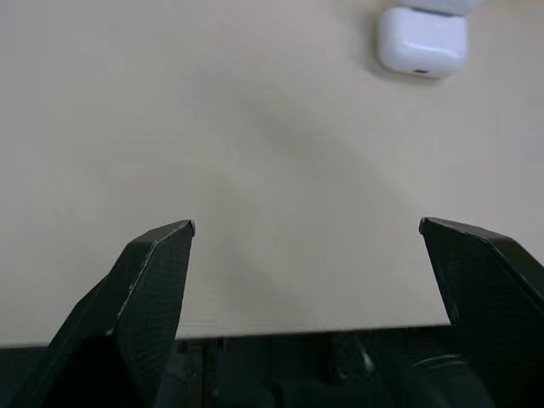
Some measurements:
In this picture, how far from the camera is the point at (x=151, y=242)? Tell me briefly.

Roughly 72 mm from the viewpoint.

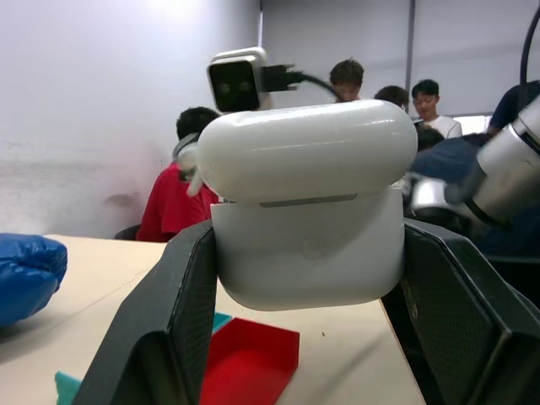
In this picture, how far from the camera is the point at (x=272, y=86)? Tell me briefly.

Roughly 270 mm from the viewpoint.

